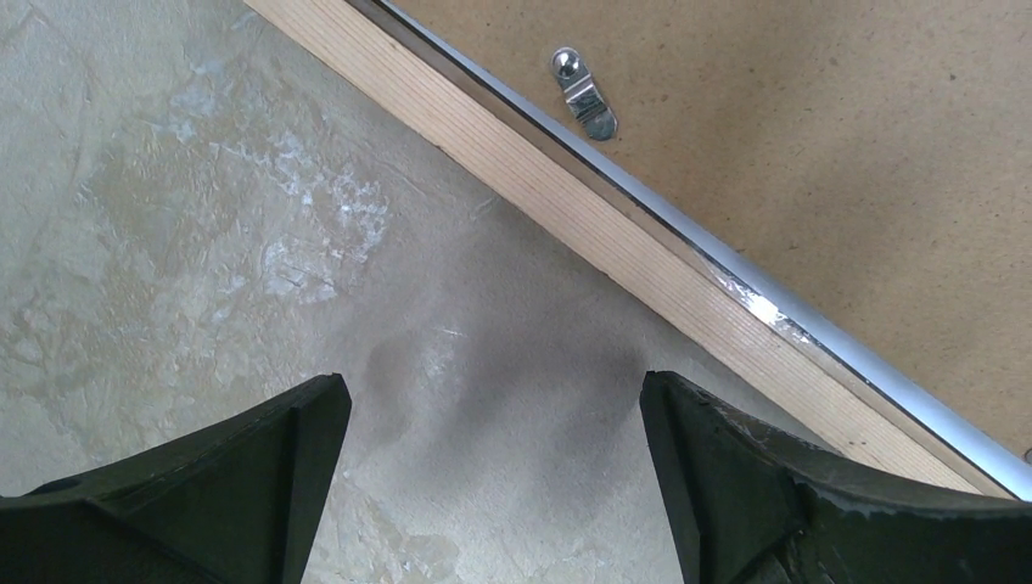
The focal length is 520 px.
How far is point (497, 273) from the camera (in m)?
0.15
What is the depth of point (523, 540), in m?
0.17
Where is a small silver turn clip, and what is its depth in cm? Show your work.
Position in the image: (583, 90)
Edge pixels: (557, 50), (607, 139)
Apparent span = √((607 - 557)² + (139 - 50)²) = 102 px
Real span ≈ 2.7 cm
Depth = focal length × real span / apparent span = 520 × 2.7 / 102 = 13.8 cm
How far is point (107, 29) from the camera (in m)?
0.15
